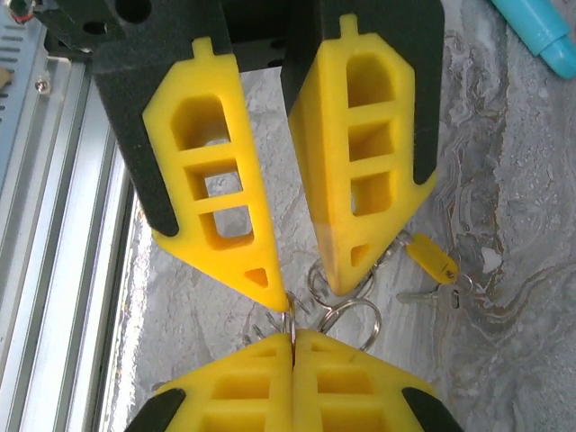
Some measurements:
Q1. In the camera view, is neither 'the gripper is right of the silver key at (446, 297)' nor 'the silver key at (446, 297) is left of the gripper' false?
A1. no

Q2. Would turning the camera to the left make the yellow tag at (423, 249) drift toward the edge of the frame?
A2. yes

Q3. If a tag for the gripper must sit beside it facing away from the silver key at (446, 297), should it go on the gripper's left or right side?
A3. left

